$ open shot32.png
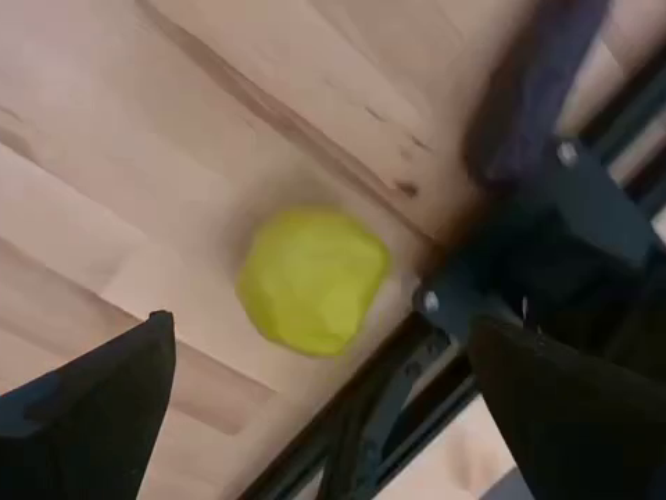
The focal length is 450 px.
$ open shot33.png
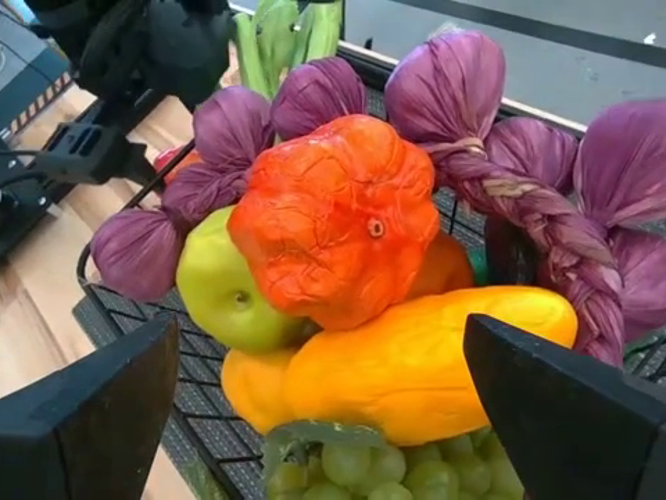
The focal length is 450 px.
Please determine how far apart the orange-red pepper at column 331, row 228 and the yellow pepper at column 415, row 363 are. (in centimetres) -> 5.9 cm.
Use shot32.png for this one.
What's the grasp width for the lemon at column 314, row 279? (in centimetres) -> 6.3 cm.
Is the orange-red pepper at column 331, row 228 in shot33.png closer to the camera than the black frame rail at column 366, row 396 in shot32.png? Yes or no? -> Yes.
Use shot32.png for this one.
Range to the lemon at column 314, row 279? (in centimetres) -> 20.4 cm.
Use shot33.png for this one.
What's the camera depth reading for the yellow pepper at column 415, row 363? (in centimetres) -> 16.1 cm.
